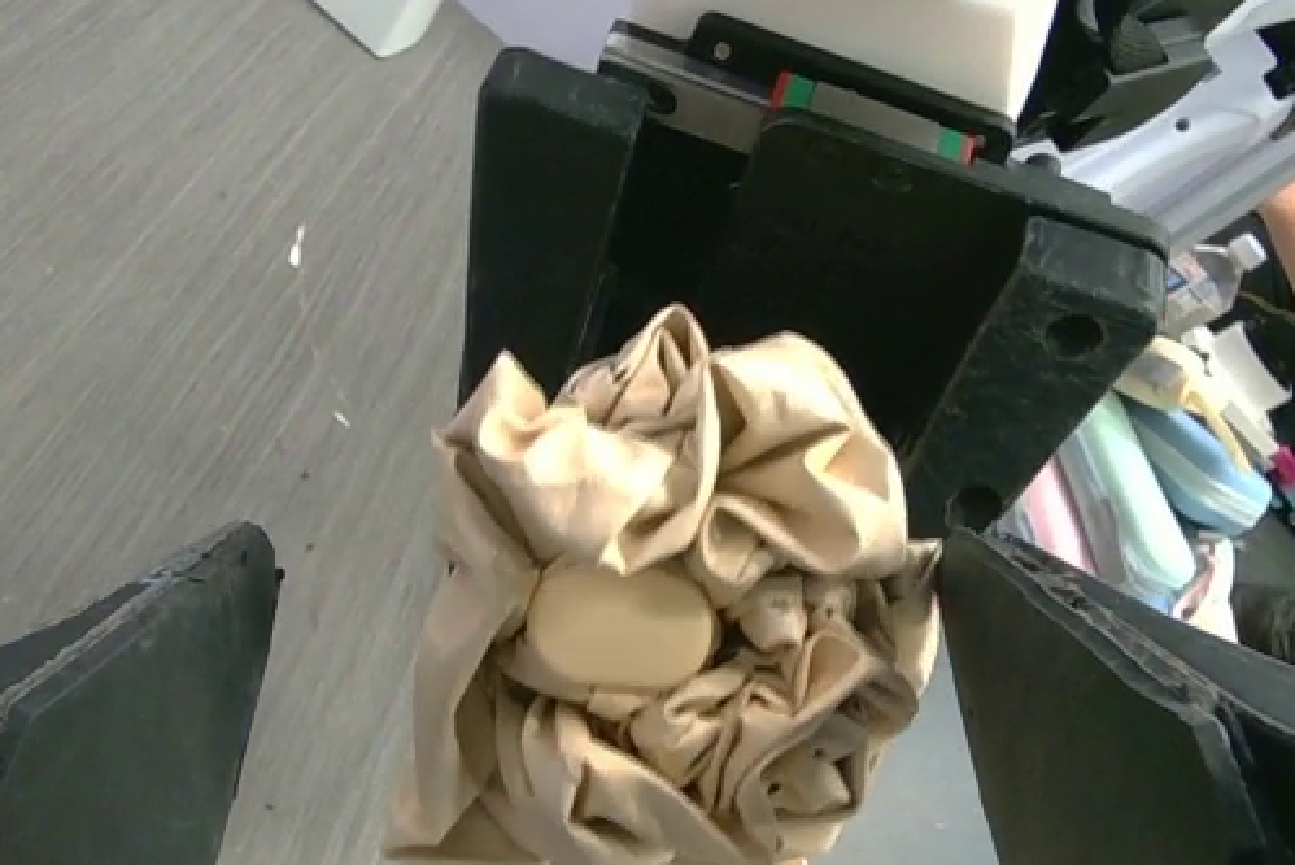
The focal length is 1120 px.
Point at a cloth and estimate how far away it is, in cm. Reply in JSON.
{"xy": [699, 468], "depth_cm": 12.7}
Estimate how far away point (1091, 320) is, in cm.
15.4
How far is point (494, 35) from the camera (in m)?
0.727
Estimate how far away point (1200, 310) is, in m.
1.064
